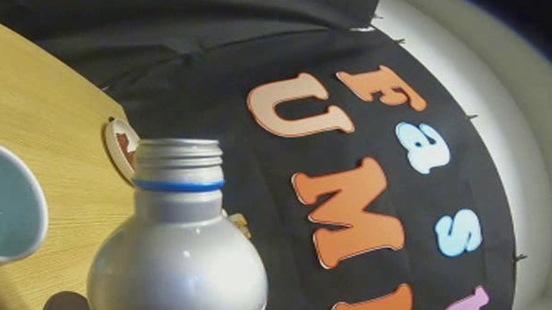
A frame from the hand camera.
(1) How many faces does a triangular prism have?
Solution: Five faces
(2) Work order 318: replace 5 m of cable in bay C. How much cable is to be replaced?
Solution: The work order says to replace 5 m of cable.
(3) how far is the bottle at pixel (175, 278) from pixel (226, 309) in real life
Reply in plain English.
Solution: Straight line: 2.1 cm.
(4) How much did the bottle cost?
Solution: I can't tell the bottle's price from the photo.
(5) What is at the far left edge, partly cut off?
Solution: A round, pale blue-green container, like a cup or bowl
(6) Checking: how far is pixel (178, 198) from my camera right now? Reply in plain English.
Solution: Looks like 8.9 cm.
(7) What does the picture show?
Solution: A silver bottle with an open threaded neck stands in front of a black cloth with large colorful letters, beside a light wooden surface.
